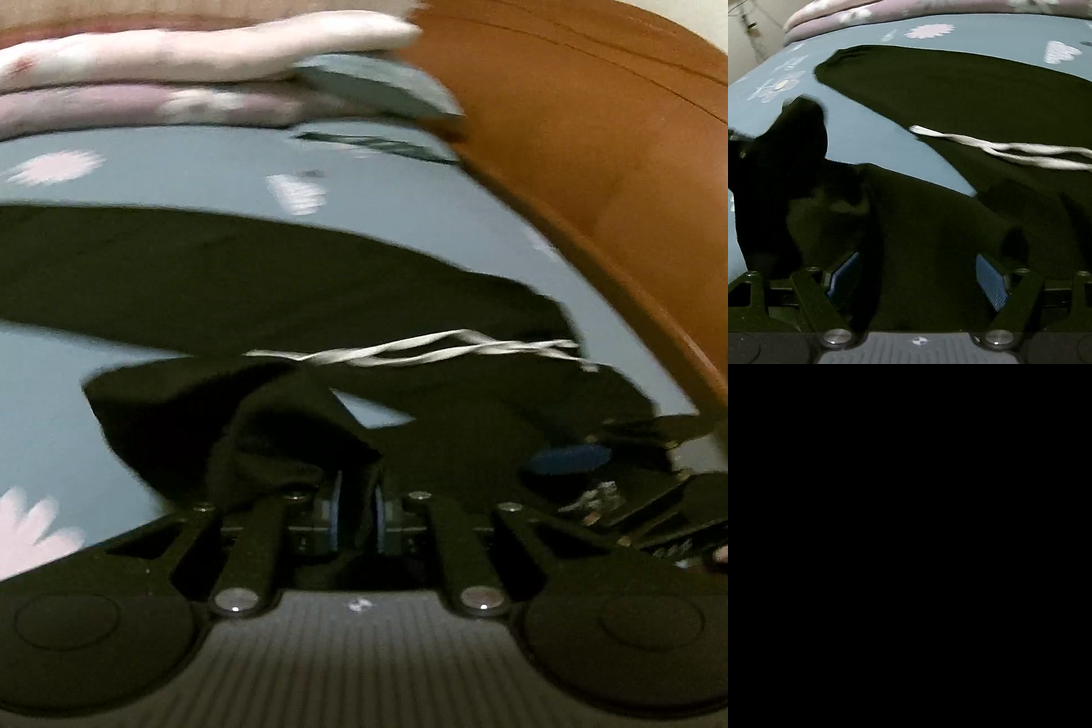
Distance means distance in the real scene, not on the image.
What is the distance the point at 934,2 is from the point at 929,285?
3.238ft

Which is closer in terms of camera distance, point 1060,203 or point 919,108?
point 1060,203

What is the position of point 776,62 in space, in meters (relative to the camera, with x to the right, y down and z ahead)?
(-0.612, -0.543, 1.049)

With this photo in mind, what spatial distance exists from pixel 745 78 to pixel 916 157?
46.00 inches

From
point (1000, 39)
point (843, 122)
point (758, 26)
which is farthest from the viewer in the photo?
point (758, 26)

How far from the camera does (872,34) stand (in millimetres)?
844

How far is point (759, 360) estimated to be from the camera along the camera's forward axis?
43mm

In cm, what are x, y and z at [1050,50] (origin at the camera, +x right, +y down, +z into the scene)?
(27.9, -27.1, 45.1)

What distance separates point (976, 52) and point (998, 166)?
35.2 centimetres

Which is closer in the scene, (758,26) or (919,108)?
(919,108)

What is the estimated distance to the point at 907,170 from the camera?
0.309m

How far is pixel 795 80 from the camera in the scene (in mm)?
710

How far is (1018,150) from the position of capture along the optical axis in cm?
27.2

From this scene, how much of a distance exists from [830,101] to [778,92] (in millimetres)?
304

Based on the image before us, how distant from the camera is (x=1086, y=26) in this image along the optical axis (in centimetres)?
54.5

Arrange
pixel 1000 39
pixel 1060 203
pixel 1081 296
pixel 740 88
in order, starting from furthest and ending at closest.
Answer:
pixel 740 88
pixel 1000 39
pixel 1060 203
pixel 1081 296

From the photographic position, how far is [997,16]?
713mm

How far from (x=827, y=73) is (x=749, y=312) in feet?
2.191

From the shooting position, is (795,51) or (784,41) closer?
(795,51)

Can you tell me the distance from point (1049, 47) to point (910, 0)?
0.667 m

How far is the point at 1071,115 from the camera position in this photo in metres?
0.288

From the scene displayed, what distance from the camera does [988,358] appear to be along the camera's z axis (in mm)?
47

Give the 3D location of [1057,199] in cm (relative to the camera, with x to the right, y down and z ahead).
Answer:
(12.5, 1.4, 20.7)
